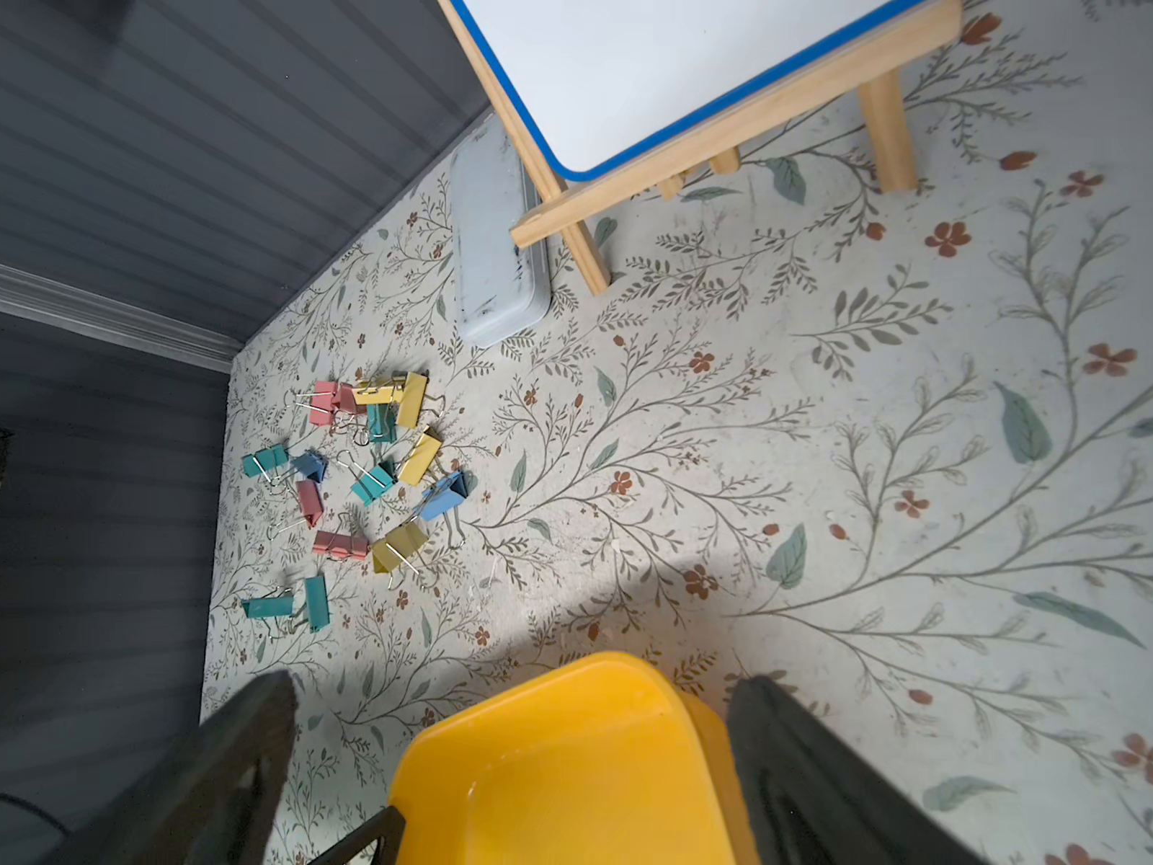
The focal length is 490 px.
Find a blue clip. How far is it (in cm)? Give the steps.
Pixel: (448, 494)
Opposite edges: (418, 515), (464, 481)
Size in the image = sqrt((464 - 418)^2 + (515 - 481)^2) = 57 px
Actual size: about 5.0 cm
Distance = focal length * actual size / size in the image = 490 * 5.0 / 57 = 43.0 cm
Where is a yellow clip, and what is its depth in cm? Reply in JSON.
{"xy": [410, 406], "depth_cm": 48.8}
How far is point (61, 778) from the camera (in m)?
0.585
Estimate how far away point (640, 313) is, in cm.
35.0
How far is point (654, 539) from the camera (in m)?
0.312
